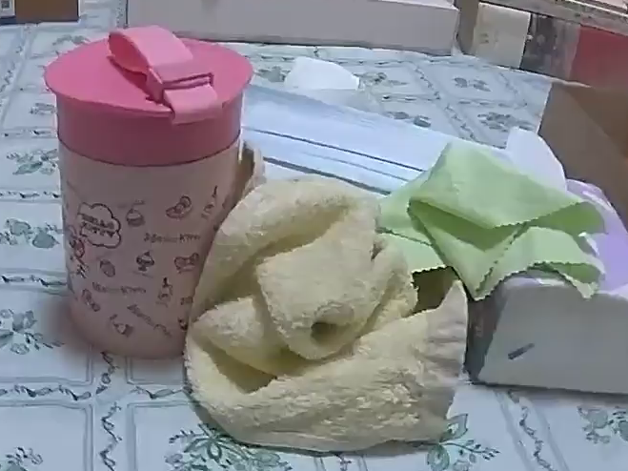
Is the width of the pink cup shorter than 17 cm? Write 1 for yes and 0 for no.
1
For a robot that picked up the pink cup, which way would it carry it to reach the green cloth at [478, 218], left or right in the frame?
right
With the pink cup as the fixed target, is the green cloth at [478, 218] moved down or up in the image?
up
